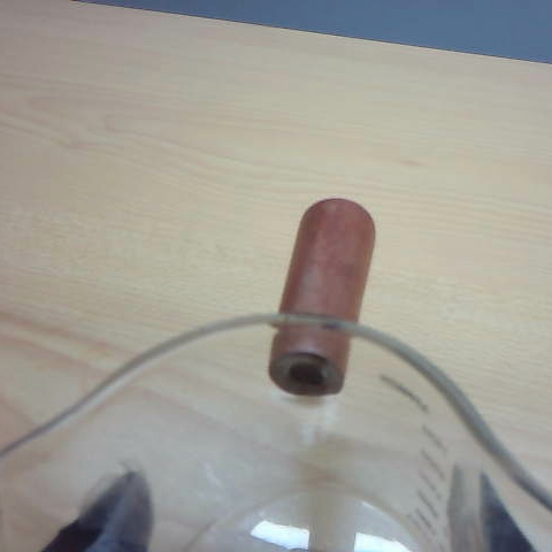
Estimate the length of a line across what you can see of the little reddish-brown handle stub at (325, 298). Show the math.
Real span ≈ 1.5 cm
Edges: (284, 289), (360, 306)
Span in the image = √((360 − 284)² + (306 − 289)²) = 78 px
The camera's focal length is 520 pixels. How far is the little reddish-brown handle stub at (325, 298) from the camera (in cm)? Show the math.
Depth = focal length × real span / span in the image = 520 × 1.5 / 78 = 10.0 cm
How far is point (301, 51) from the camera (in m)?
0.392
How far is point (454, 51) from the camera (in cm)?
41.6
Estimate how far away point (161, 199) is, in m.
0.229
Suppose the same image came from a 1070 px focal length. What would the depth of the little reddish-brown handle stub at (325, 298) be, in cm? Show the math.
Depth = focal length × real span / span in the image = 1070 × 1.5 / 78 = 20.6 cm
